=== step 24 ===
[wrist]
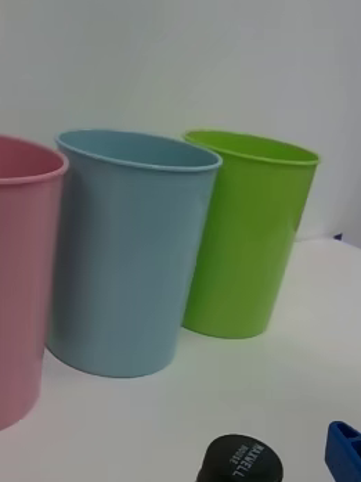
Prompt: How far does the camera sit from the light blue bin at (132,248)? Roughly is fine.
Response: 50 cm.

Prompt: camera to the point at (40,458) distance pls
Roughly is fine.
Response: 43 cm.

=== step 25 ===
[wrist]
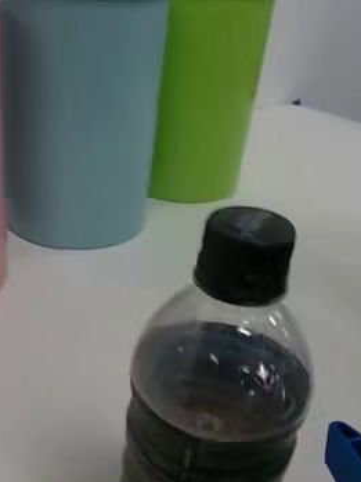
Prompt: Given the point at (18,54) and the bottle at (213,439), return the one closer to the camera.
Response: The bottle at (213,439).

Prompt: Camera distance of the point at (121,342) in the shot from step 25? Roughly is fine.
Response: 41 cm.

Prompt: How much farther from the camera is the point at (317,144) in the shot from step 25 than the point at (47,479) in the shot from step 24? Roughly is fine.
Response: 51 cm.

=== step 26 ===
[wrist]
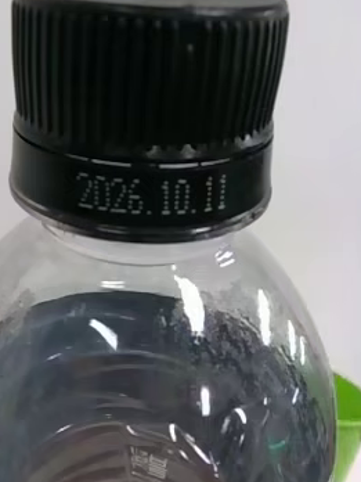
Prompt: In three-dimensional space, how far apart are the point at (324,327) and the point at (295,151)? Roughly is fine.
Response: 29 cm.

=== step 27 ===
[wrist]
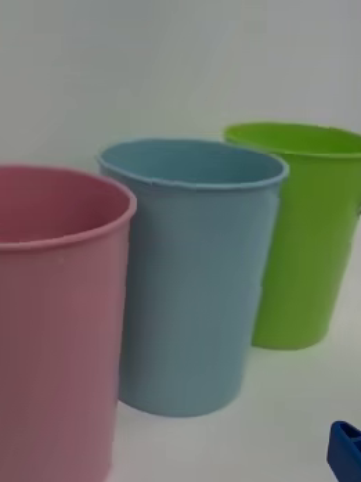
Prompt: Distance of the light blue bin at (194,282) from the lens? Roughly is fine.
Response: 45 cm.

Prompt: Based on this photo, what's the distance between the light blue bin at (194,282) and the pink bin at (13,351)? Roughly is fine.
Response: 18 cm.

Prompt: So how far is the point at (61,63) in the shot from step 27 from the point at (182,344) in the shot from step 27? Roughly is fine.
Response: 28 cm.

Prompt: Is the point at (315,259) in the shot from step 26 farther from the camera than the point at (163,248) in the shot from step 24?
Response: Yes.

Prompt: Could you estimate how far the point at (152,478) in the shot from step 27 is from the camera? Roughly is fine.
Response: 43 cm.

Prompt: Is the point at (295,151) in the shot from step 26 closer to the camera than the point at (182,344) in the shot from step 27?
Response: No.

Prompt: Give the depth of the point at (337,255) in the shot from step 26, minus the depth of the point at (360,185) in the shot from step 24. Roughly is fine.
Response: -38 cm.

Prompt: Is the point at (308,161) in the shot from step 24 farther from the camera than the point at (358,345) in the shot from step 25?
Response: Yes.

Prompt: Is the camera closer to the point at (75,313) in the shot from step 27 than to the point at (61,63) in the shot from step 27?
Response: Yes.

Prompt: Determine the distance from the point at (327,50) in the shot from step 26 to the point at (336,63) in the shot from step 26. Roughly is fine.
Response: 2 cm.

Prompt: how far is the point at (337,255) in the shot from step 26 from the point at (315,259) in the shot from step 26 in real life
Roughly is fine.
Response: 4 cm.

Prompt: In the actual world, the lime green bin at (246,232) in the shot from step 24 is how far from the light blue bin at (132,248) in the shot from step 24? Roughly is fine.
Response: 17 cm.

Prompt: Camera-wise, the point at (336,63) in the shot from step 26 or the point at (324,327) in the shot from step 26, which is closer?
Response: The point at (336,63) in the shot from step 26.

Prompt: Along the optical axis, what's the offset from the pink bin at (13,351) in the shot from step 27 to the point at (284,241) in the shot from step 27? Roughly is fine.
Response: 26 cm.

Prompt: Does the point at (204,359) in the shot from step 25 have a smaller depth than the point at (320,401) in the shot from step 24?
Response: Yes.

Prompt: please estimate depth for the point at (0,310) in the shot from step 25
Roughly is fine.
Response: 43 cm.

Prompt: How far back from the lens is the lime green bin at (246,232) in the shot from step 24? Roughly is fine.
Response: 63 cm.

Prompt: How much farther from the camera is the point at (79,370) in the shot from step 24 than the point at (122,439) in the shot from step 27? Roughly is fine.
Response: 9 cm.

